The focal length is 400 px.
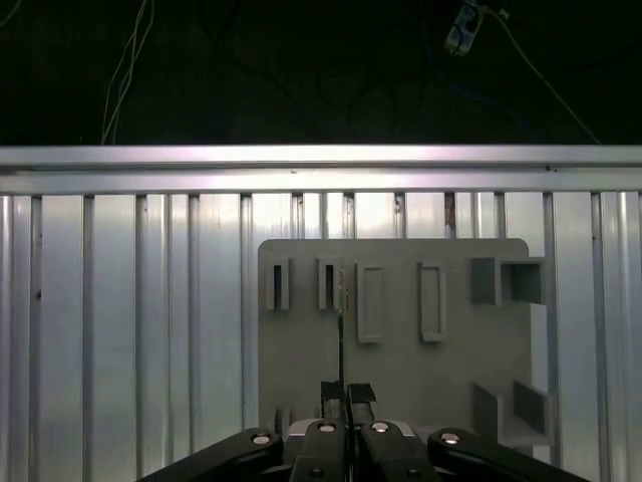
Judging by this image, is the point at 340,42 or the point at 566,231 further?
the point at 340,42

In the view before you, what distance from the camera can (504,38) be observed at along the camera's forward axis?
1.176 metres

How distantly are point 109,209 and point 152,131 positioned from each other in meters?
0.930

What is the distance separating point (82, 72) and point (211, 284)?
1148mm

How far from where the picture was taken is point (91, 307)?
0.298 metres

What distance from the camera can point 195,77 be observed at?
44.61 inches

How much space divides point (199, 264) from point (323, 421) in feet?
0.700

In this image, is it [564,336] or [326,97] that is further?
[326,97]

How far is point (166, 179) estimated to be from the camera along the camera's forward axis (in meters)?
0.305

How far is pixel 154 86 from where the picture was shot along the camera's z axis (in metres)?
1.130

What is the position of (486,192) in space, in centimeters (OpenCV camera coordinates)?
(13.2, -4.3, 31.3)

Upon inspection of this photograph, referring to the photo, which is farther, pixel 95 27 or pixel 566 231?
pixel 95 27

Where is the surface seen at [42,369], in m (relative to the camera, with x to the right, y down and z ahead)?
(-0.208, 0.092, 0.296)

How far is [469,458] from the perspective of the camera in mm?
96

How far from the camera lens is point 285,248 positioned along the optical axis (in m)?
0.298

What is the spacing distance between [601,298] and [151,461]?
0.372 metres

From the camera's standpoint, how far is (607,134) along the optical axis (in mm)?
1178

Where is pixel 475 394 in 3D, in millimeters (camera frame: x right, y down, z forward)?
(115, 108, 290)

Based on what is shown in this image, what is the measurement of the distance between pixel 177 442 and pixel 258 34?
1.141 m

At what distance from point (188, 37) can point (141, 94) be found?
213 millimetres

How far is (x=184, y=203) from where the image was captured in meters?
0.305
